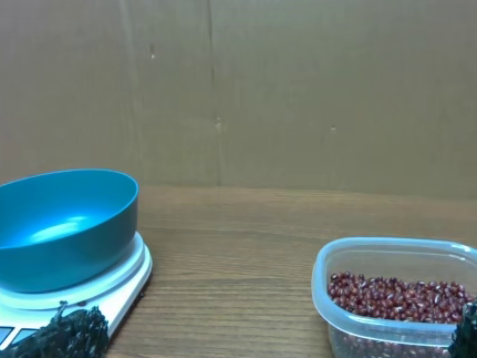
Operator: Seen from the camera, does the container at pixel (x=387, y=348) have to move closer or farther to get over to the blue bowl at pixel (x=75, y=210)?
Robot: Farther
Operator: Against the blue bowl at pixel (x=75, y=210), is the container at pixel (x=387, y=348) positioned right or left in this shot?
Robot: Right
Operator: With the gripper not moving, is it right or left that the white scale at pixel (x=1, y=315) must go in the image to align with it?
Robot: Right
